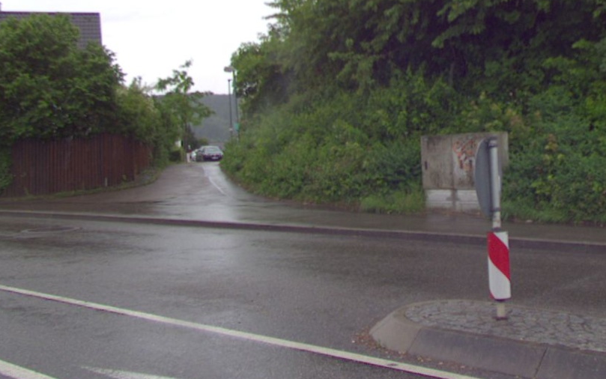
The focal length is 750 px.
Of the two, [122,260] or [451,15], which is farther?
[451,15]

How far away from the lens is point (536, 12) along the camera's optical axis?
1595cm

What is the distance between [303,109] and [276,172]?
4.09 metres

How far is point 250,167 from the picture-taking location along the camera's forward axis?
21.5 meters

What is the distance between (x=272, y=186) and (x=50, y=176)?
7992 millimetres

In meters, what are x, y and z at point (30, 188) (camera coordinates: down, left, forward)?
(-0.07, 8.20, 23.80)

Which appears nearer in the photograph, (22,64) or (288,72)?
(22,64)

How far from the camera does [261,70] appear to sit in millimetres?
30637

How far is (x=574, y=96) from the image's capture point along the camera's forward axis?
15.5 m

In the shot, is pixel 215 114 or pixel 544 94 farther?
pixel 215 114

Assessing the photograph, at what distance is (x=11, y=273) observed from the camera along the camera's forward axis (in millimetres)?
10165

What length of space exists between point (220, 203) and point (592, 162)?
9636 mm

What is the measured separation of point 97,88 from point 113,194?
3262mm

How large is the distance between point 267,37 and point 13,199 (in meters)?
13.0

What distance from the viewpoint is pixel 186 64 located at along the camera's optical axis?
48.1 m

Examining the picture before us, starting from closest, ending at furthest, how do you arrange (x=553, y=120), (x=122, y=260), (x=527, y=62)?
(x=122, y=260) < (x=553, y=120) < (x=527, y=62)

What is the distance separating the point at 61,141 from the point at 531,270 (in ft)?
51.6

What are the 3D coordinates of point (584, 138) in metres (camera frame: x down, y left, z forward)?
(-0.94, -5.42, 13.89)

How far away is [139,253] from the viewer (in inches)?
471

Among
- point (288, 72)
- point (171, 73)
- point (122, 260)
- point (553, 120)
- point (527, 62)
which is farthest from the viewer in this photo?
point (171, 73)

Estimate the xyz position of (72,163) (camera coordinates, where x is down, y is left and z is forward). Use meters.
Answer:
(-0.82, 7.02, 23.95)

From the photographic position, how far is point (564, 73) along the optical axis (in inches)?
614

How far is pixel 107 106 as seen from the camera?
79.2 ft
